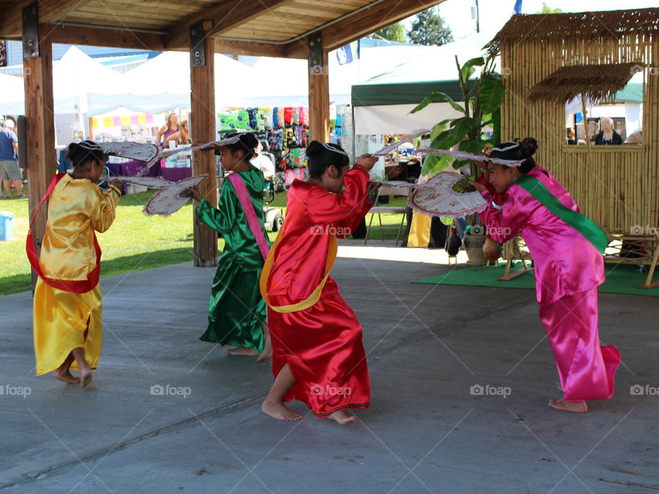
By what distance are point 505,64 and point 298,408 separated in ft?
21.4

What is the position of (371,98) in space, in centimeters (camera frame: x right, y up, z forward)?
(59, 207, 1233)

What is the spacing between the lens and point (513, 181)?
481 centimetres

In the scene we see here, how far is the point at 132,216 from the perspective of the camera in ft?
57.2

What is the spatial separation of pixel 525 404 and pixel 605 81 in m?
5.29

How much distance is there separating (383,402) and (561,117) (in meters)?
5.99

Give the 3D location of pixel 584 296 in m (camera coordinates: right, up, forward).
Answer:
(1.35, -0.26, 4.69)

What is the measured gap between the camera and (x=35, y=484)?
147 inches

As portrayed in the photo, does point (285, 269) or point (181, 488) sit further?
point (285, 269)

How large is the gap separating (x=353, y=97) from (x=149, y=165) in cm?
743

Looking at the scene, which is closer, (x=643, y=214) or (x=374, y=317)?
(x=374, y=317)

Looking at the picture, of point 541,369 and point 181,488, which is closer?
point 181,488

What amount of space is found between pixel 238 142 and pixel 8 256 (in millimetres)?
7605

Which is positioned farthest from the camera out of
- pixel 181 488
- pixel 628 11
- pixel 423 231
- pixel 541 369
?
pixel 423 231

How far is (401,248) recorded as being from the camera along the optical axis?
12.5 meters

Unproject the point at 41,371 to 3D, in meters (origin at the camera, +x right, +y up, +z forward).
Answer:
(-1.74, -0.75, 5.30)

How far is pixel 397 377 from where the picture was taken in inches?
218

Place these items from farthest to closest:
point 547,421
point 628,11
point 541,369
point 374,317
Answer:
point 628,11 > point 374,317 > point 541,369 > point 547,421

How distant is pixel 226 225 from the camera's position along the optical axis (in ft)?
18.8

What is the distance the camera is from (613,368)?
15.9ft

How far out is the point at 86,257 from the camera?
5359mm

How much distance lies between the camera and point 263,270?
4.75 m

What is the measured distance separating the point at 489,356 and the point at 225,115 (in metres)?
17.2
